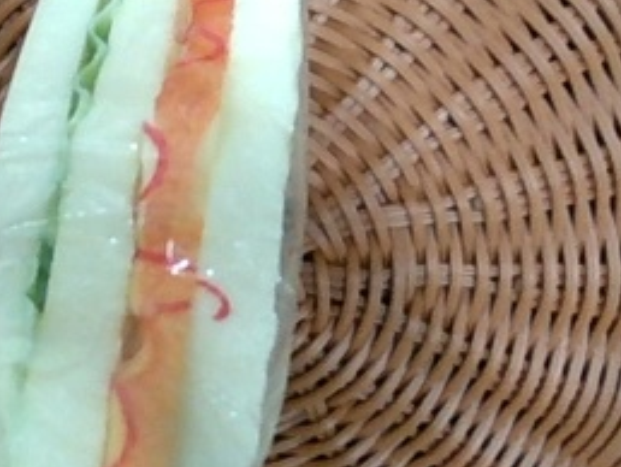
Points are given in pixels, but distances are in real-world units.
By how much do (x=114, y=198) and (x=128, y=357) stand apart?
0.024 m

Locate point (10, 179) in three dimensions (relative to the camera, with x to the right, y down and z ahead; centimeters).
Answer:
(-4.5, -0.8, 13.6)

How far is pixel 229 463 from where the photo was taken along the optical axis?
125 mm

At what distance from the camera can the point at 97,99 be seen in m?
0.141

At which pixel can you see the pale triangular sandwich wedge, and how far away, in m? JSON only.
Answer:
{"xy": [128, 318], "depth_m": 0.128}

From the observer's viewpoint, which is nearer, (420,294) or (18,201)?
(18,201)

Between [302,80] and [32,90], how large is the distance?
43 millimetres

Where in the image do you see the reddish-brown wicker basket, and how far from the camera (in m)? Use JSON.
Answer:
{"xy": [547, 225], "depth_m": 0.215}

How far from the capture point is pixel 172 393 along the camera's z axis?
0.412 feet

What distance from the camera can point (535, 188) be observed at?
0.215 meters

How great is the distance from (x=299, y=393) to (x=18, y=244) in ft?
0.361

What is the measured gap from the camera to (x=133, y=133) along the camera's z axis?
13.9cm

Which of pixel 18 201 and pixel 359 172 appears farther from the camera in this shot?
pixel 359 172

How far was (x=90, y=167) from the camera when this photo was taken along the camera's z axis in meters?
0.136

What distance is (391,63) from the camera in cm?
20.9

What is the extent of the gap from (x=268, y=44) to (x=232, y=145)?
1.9cm

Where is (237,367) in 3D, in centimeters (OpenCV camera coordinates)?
(-1.0, 1.8, 12.8)

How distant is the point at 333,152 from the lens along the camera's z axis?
214 millimetres

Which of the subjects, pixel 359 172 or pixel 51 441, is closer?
pixel 51 441
